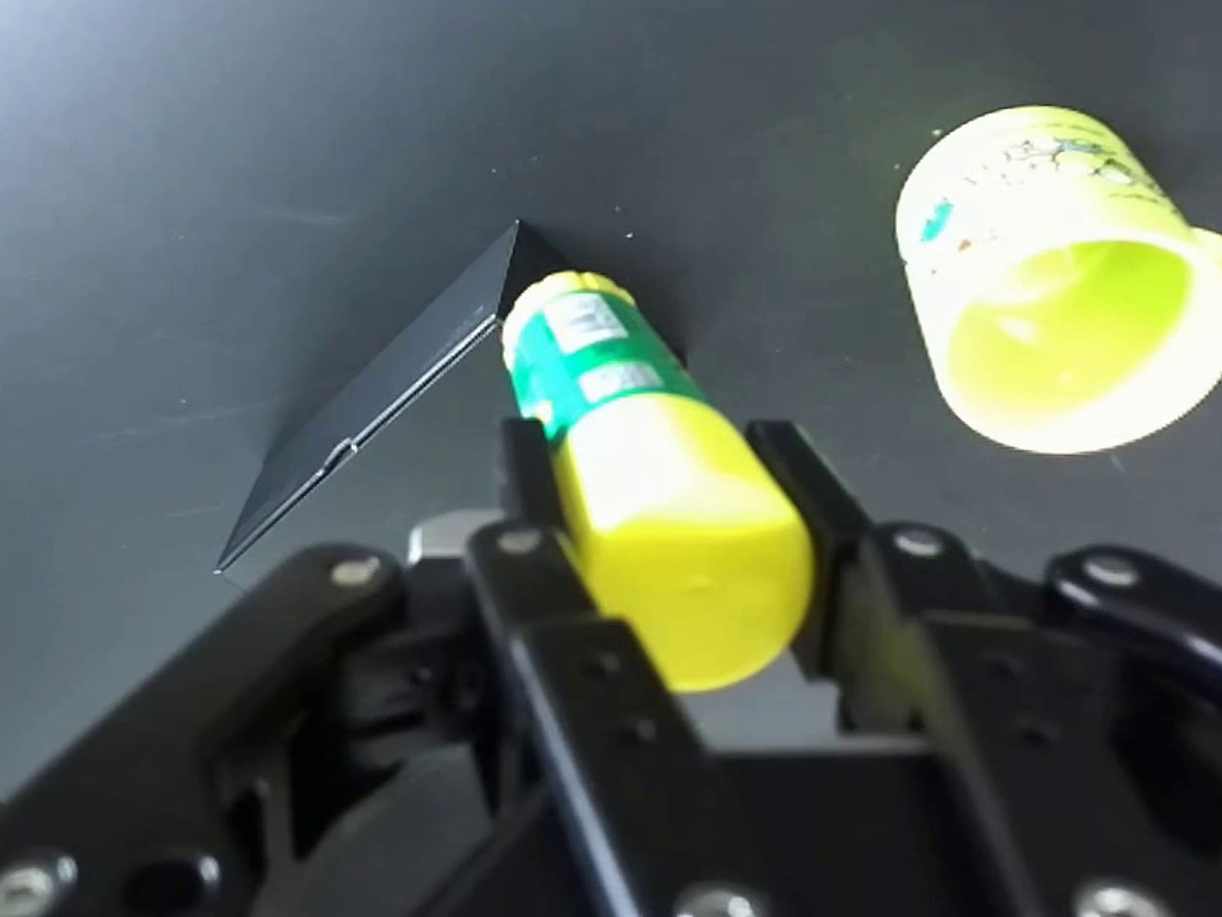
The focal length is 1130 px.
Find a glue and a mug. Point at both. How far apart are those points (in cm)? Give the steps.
Glue: at (654, 475), depth ≈ 14.4 cm
Mug: at (1032, 220), depth ≈ 35.0 cm
Offset across the image ≈ 16.5 cm
Depth offset = 35.0 − 14.4 = 20.6 cm
Distance = √(offset across the image² + depth offset²) = √(16.5² + 20.6²) = 26.4 cm
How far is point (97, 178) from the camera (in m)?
0.500
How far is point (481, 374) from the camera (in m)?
0.425
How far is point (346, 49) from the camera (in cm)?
44.4
